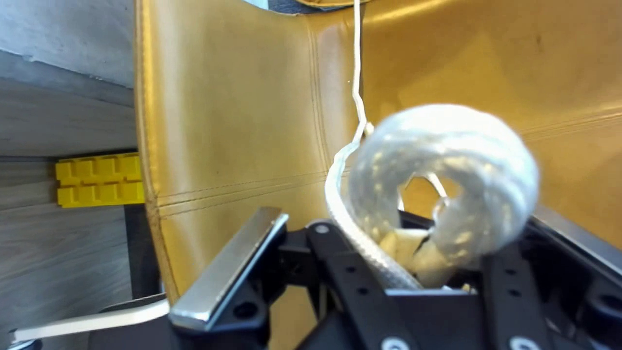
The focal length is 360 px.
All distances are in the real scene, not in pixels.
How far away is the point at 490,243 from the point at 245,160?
249mm

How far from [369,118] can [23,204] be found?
3.521 feet

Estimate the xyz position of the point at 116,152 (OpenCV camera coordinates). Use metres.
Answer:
(-0.596, -0.071, 1.100)

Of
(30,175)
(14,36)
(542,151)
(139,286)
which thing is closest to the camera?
(14,36)

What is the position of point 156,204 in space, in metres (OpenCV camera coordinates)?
(-0.105, 0.020, 0.244)

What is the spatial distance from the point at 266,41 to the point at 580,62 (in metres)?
0.37

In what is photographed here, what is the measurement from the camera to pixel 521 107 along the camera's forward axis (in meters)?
0.45

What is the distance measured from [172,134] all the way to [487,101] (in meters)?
0.38

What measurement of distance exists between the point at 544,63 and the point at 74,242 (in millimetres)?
1339

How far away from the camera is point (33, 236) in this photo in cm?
105.2

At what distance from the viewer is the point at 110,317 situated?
65.0 centimetres

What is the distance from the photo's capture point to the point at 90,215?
1245 millimetres

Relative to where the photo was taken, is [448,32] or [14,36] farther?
[448,32]

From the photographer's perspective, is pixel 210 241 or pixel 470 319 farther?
pixel 210 241

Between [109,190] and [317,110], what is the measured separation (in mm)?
884

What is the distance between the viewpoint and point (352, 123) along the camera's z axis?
486 mm

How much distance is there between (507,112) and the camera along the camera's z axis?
1.472 feet

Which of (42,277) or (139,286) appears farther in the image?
(139,286)

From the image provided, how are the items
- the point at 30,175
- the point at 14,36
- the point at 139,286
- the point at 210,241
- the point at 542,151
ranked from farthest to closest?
the point at 139,286 > the point at 30,175 > the point at 542,151 > the point at 14,36 > the point at 210,241

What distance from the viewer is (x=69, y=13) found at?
42.5cm

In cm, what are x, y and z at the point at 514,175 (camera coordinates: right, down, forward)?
(5.8, 0.0, 10.2)

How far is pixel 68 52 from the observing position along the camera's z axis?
0.42m

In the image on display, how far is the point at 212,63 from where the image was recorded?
291 millimetres
